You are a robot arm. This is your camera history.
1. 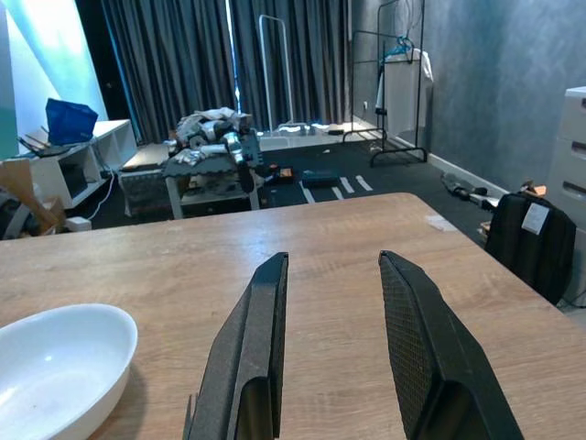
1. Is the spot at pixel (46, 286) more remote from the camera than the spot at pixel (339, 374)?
yes
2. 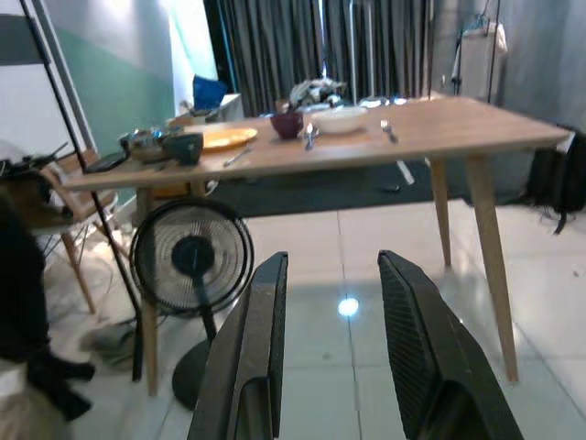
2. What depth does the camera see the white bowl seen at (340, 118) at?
35.5 inches
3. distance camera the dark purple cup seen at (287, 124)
36.4 inches
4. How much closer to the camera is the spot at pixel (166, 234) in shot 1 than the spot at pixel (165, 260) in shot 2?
14.9 inches
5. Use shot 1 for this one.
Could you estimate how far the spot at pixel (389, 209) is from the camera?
24.6 inches
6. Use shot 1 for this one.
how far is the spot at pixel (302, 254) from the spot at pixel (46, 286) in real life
13.2 inches
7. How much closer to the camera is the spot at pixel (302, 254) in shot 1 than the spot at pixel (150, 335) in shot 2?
21.8 inches
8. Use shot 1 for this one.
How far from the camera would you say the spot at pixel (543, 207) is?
48.4 inches
